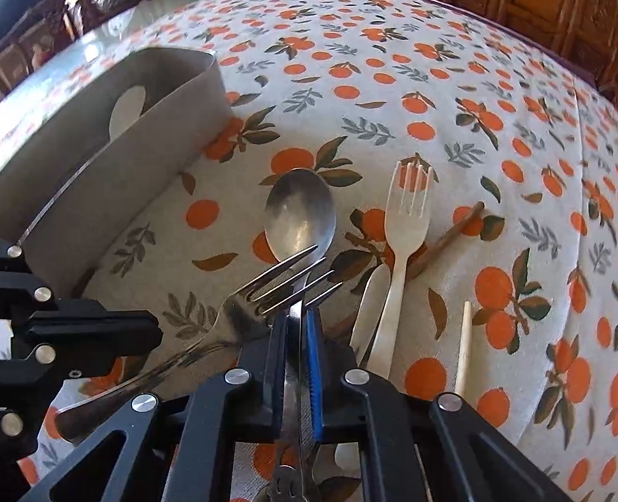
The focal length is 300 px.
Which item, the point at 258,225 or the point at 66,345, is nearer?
the point at 66,345

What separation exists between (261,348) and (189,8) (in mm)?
634

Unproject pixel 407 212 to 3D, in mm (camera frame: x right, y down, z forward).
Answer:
(56, -22, 162)

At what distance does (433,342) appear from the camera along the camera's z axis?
0.424 ft

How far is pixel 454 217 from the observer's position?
0.161 meters

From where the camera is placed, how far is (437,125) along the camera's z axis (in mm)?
199

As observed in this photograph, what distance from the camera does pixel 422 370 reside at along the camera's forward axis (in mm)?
123

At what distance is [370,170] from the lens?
0.178m

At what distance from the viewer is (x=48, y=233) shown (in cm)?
11.3

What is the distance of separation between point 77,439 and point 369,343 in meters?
0.167

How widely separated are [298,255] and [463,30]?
1.481ft

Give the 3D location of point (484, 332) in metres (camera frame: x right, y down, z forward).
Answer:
(0.089, 0.041, 0.129)

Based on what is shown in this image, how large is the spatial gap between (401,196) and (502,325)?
3.68 inches

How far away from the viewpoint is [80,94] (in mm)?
169

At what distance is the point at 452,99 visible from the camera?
0.218 m

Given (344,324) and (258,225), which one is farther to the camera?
(258,225)

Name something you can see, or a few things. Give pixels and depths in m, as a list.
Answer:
- white plastic fork [404,229]: 0.155 m
- brown chopstick [448,234]: 0.155 m
- pale chopstick [463,346]: 0.126 m
- tray [162,122]: 0.148 m
- metal spoon [300,215]: 0.156 m
- white handle [368,307]: 0.134 m
